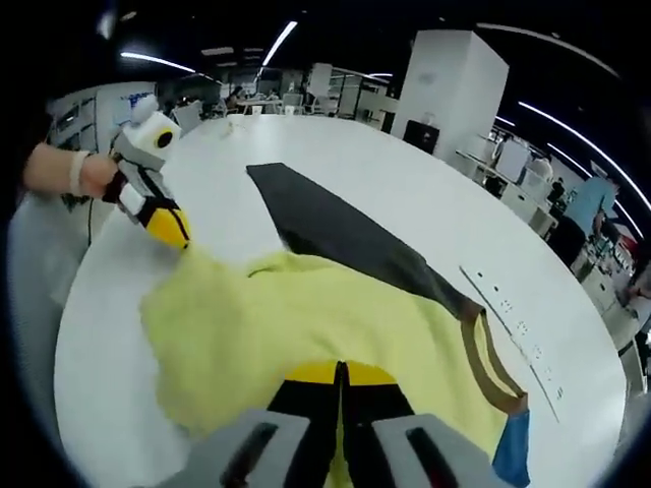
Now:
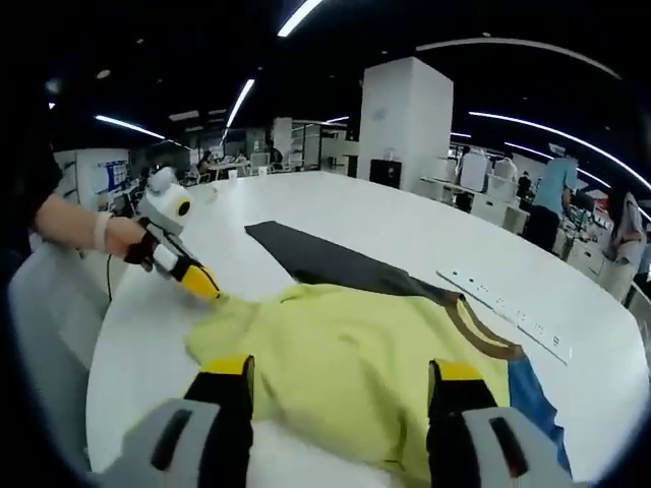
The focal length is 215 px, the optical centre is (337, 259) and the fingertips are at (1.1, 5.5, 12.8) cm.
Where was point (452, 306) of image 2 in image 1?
[468, 323]
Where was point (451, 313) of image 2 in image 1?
[465, 333]
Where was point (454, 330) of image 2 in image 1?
[463, 359]
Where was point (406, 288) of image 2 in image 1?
[419, 282]
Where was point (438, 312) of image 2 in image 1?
[452, 329]
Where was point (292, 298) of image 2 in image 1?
[268, 269]
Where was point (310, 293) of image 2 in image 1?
[293, 266]
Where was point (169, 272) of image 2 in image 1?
[135, 216]
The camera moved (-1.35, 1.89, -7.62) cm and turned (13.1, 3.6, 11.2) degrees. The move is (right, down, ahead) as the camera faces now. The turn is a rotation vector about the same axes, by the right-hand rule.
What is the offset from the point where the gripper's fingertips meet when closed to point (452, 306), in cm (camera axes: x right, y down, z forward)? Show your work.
In image 1: (468, 323)
Lens distortion: large, but it has little effect on this depth
Corrected for the turn = (468, 323) rotated by (-13.1, -3.6, -11.2) degrees = (475, 349)
Disparity in y = 349 − 306 = 43 px
Pixels from centre = 349 − 259 = 90 px
Depth = (focal length × move down − pixels from centre × move ahead) / disparity = (215 × 1.89 − 90 × (-7.62)) / 43 = (406.35 − (-685.8)) / 43 = 1092.15 / 43 = 25.4 cm
Right of the camera ≈ 15.3 cm
Down from the camera ≈ 6.2 cm
Offset = (right, down, depth) − fingertips = (15.3, 6.2, 25.4) − (1.1, 5.5, 12.8) = (14.2, 0.7, 12.6) cm
Between the fingers? no
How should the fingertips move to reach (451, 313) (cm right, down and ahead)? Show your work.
In image 1: (465, 333)
Lens distortion: large, but it has little effect on this depth
Corrected for the turn = (465, 333) rotated by (-13.1, -3.6, -11.2) degrees = (476, 361)
Disparity in y = 361 − 313 = 48 px
Pixels from centre = 361 − 259 = 102 px
Depth = (focal length × move down − pixels from centre × move ahead) / disparity = (215 × 1.89 − 102 × (-7.62)) / 48 = (406.35 − (-777.24)) / 48 = 1183.59 / 48 = 24.7 cm
Right of the camera ≈ 14.8 cm
Down from the camera ≈ 7.0 cm
Offset = (right, down, depth) − fingertips = (14.8, 7.0, 24.7) − (1.1, 5.5, 12.8) = (13.7, 1.5, 11.9) cm
Between the fingers? no
